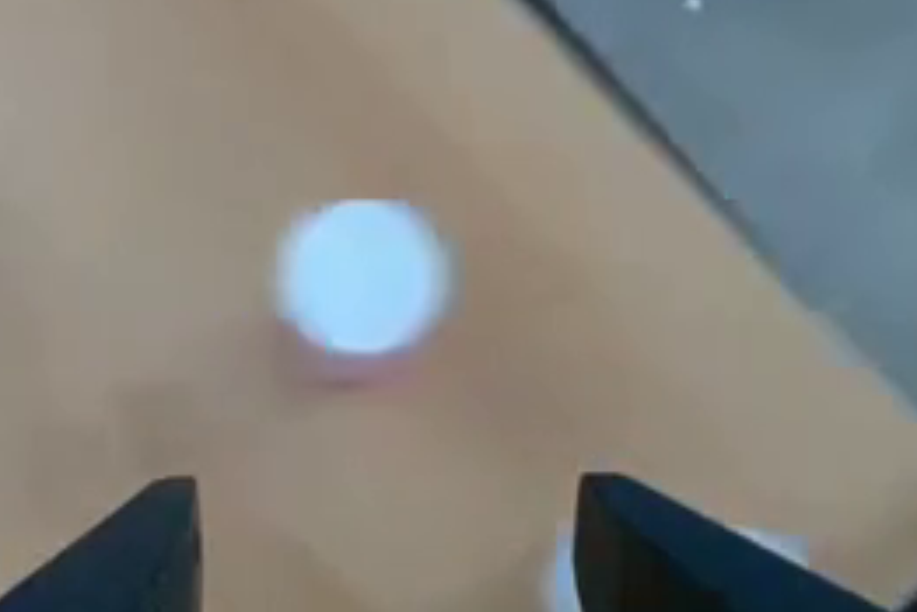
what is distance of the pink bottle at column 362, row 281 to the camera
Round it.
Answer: About 19 cm
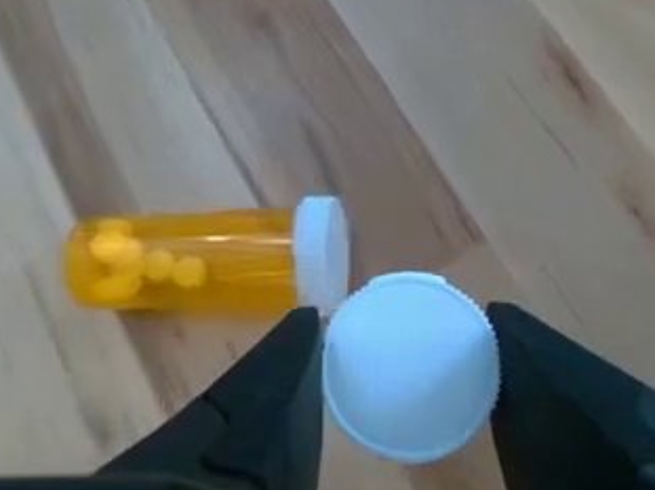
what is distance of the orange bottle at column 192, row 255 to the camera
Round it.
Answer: About 16 cm
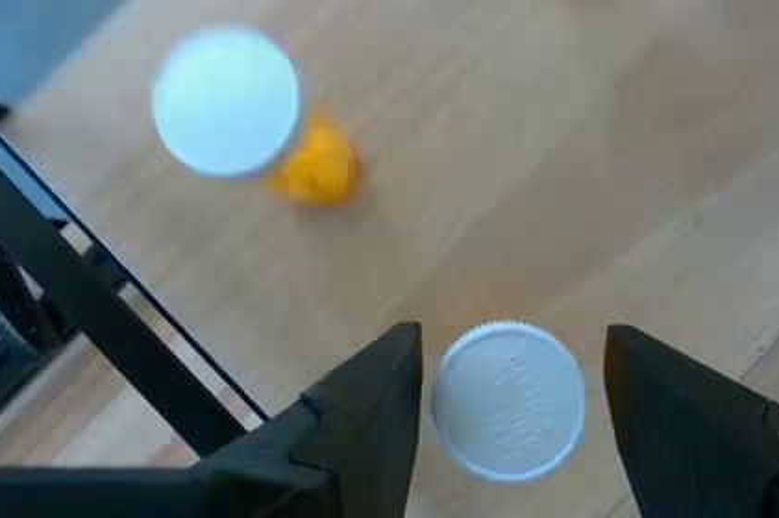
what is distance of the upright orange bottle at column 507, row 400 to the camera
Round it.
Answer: About 10 cm
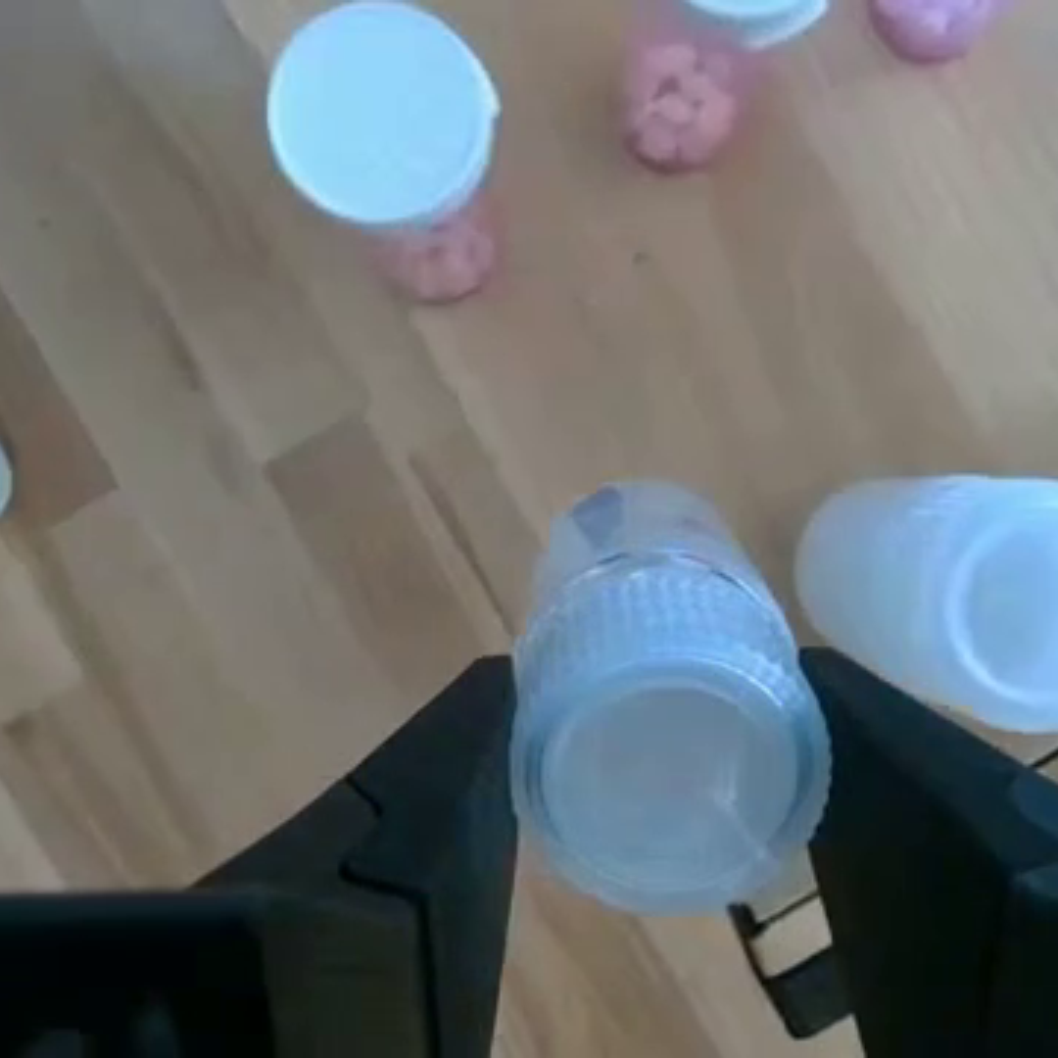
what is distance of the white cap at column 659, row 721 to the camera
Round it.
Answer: About 9 cm
